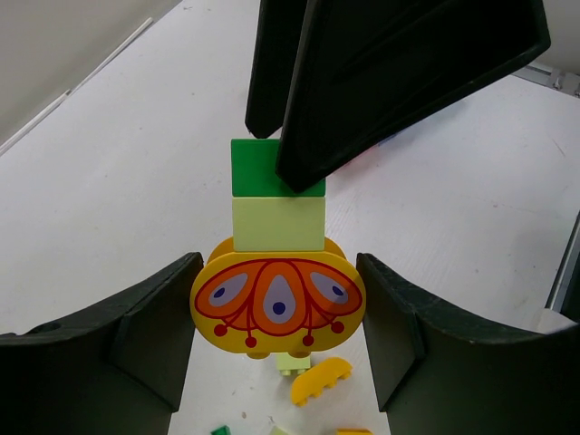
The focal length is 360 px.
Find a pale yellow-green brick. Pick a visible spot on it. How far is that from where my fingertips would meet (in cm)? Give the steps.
Where the fingertips would meet: at (278, 261), depth: about 14.9 cm
Pale yellow-green brick: at (268, 224), depth: about 11.9 cm
Ahead = object depth - fingertip depth = 11.9 - 14.9 = -3.0 cm
Right of the fingertips: about -0.2 cm
Down from the fingertips: about -1.6 cm
Straight-line distance = sqrt(ahead^2 + right^2 + down^2) = sqrt((-3.0)^2 + (-0.2)^2 + (-1.6)^2) = 3.4 cm
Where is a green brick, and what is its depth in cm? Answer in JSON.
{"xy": [255, 178], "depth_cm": 11.7}
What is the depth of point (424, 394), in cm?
7.3
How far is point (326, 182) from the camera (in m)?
0.449
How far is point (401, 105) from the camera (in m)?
0.104
